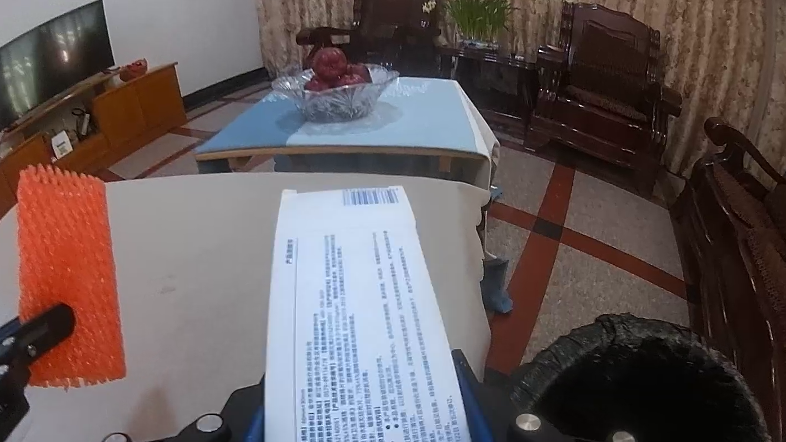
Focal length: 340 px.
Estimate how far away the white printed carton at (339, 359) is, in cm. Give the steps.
Real span ≈ 5.2 cm
Endpoints: (266, 363), (451, 353)
Span in pixels = √((451 − 266)² + (363 − 353)²) = 185 px
Depth = focal length × real span / span in pixels = 340 × 5.2 / 185 = 9.6 cm
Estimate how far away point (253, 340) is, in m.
0.279
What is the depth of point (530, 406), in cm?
19.1
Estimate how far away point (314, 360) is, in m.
0.092
